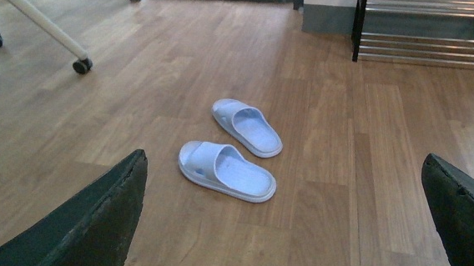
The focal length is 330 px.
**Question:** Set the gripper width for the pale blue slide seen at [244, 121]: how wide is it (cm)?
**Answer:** 10.1 cm.

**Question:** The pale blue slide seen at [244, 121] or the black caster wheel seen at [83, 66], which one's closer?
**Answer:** The pale blue slide.

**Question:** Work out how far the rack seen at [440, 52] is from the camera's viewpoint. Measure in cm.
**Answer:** 119.1 cm.

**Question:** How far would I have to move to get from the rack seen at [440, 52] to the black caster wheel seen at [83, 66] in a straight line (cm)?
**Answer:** 127.8 cm.

